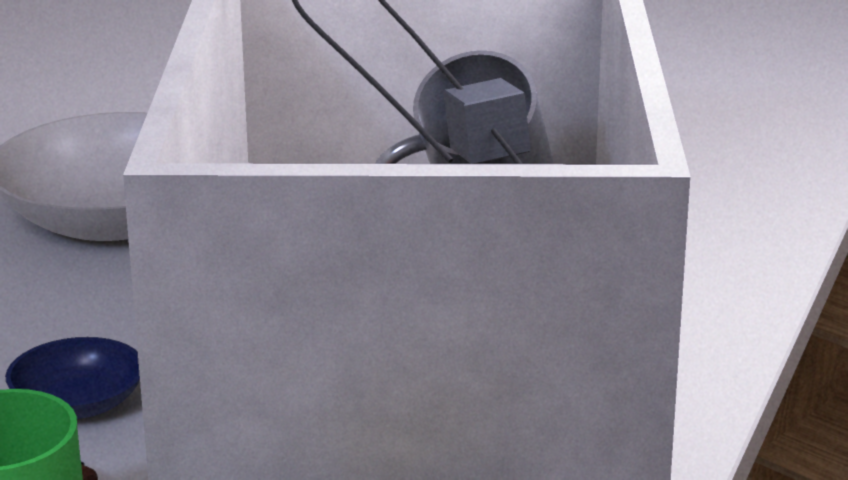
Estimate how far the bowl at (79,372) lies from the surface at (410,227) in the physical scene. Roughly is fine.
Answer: roughly 13 inches
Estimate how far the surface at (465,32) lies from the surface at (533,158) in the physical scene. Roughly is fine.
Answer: roughly 6 inches
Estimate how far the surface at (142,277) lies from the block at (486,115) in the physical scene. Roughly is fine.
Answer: roughly 9 inches
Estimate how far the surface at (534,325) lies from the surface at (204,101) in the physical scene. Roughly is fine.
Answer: roughly 10 inches
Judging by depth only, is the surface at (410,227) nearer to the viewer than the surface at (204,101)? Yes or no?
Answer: yes
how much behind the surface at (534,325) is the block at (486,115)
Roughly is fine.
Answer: roughly 6 inches
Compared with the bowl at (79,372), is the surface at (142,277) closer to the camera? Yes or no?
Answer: yes
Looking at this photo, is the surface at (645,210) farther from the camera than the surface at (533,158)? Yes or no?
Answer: no
